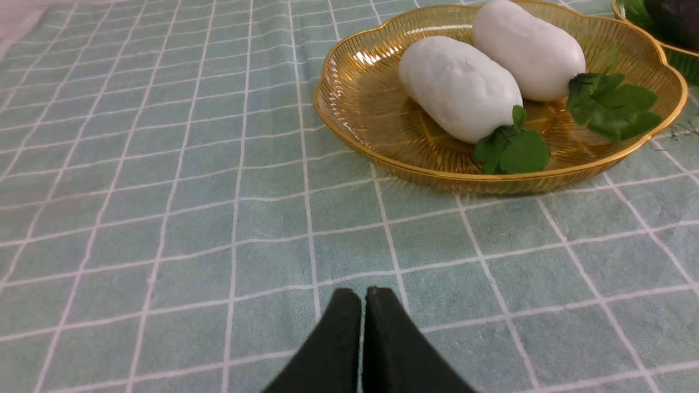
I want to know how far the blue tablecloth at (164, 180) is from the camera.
roughly 361 mm
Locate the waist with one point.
waist not found
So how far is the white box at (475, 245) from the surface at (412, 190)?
white box not visible
